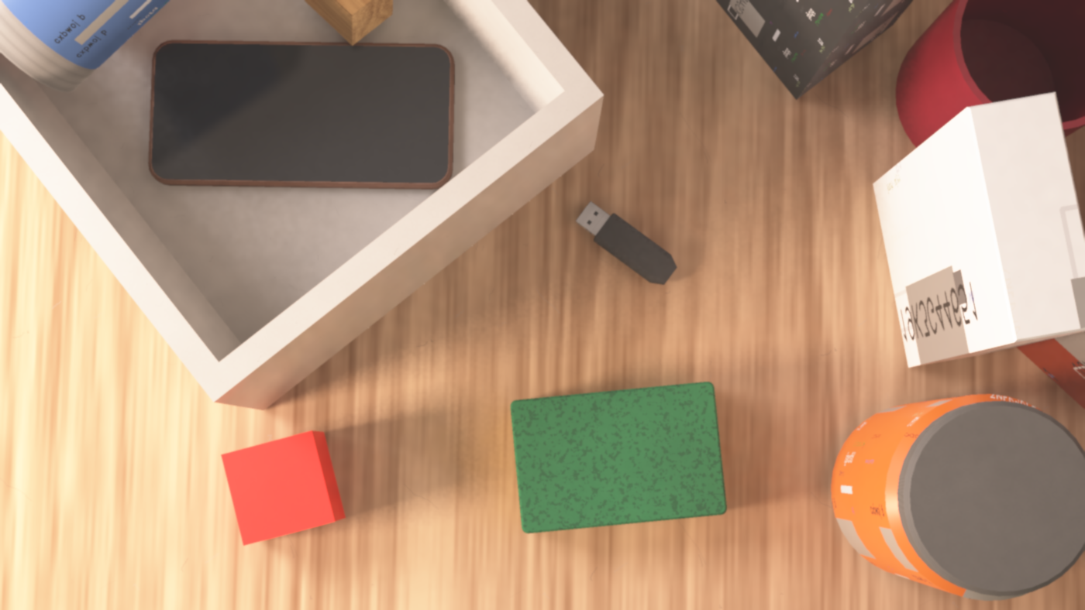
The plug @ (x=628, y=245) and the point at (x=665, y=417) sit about 87 mm from each other.
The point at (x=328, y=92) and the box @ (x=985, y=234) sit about 321 mm from each other.
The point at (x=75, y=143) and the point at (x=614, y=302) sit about 260 mm from each other.
